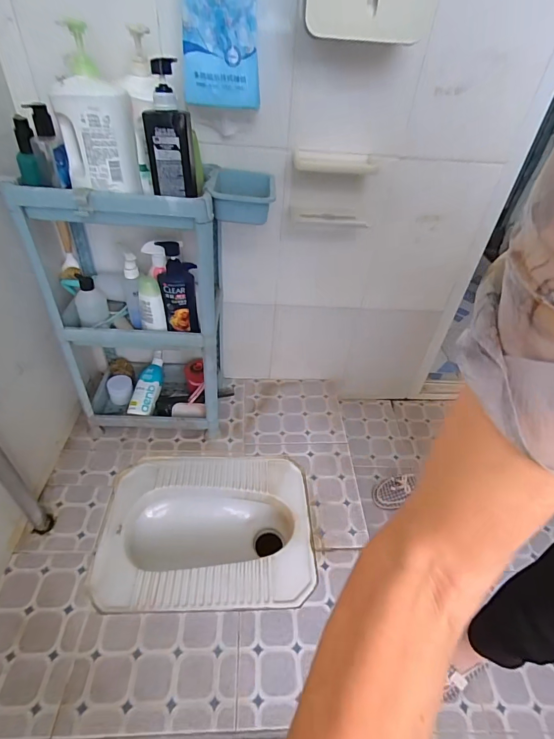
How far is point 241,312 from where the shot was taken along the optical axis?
3.743 ft

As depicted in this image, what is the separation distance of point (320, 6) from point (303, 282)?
0.583 metres

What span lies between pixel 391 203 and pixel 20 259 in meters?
0.858

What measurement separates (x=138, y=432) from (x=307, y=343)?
57.4cm

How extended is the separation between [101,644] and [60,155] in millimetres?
906

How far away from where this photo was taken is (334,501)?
0.976m

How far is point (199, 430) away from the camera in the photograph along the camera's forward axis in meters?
1.121

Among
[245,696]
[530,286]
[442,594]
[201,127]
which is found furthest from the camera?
[201,127]

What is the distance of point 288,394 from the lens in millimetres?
1268

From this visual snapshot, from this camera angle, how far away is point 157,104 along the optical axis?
61.9 centimetres

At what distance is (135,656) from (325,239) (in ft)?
3.270

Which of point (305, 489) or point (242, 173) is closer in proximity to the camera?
point (242, 173)

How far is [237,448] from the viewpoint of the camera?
1096 mm

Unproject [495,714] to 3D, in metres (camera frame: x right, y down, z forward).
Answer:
(0.444, 0.699, 0.779)

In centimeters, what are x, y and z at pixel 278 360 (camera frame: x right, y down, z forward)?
(0.6, -3.0, 126.6)

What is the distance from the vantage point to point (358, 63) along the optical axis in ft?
2.453

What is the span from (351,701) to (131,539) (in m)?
0.852

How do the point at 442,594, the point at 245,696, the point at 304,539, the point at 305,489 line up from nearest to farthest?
the point at 442,594
the point at 245,696
the point at 304,539
the point at 305,489

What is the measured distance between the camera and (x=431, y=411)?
1.382 m

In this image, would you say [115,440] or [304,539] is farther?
[115,440]

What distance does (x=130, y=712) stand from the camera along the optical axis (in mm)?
662

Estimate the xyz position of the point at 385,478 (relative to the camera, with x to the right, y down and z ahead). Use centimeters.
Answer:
(32.6, 32.6, 115.1)
